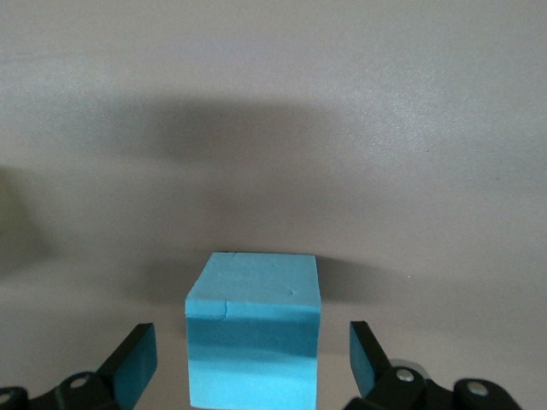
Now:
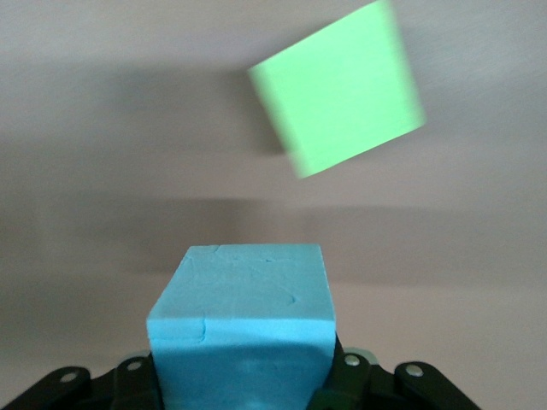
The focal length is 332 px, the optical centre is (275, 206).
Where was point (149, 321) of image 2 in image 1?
moved
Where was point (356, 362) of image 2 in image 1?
on the gripper
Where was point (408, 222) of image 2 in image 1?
[54, 344]
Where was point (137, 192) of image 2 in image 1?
out of view
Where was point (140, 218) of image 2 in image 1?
out of view
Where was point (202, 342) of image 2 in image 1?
moved
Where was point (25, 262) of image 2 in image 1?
out of view
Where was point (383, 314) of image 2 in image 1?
out of view
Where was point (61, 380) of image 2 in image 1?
on the gripper
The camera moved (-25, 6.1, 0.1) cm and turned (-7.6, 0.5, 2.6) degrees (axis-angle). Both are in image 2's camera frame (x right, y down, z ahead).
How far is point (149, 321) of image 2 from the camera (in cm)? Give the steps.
Match in image 1: it moved, so can't triangulate
Depth by eye ≈ 10.6 cm
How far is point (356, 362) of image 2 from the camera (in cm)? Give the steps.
Match in image 1: it moves with the camera, so can't triangulate
Depth by eye ≈ 11.1 cm
